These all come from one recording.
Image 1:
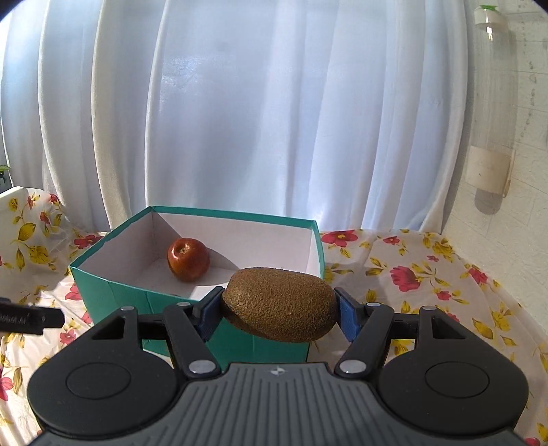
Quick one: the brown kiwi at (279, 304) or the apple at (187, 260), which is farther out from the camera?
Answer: the apple
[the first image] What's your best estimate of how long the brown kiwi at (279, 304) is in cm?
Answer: 5.7 cm
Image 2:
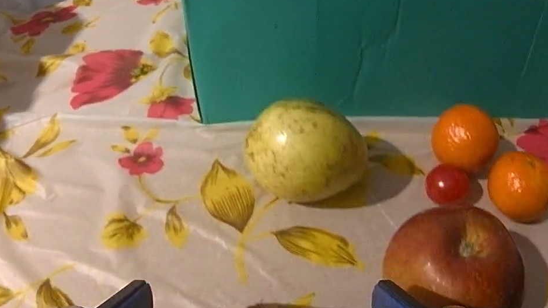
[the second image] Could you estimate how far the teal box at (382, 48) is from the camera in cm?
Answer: 25.5 cm
